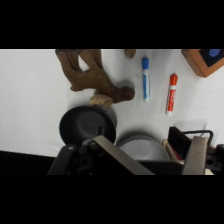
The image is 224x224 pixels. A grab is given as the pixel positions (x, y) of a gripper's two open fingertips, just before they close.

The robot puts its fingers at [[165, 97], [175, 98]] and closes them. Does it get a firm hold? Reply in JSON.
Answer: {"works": true}

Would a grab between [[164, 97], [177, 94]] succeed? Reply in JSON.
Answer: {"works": true}

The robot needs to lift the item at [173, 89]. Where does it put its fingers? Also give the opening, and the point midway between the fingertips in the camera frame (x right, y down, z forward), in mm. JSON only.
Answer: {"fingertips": [[164, 95], [176, 95]], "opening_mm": 36, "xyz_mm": [172, -53, 359]}

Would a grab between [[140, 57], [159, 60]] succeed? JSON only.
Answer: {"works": false, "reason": "slips"}

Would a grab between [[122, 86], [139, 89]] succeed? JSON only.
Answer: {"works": false, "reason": "misses"}

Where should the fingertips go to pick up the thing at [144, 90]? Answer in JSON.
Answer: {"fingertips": [[138, 81], [152, 79]]}

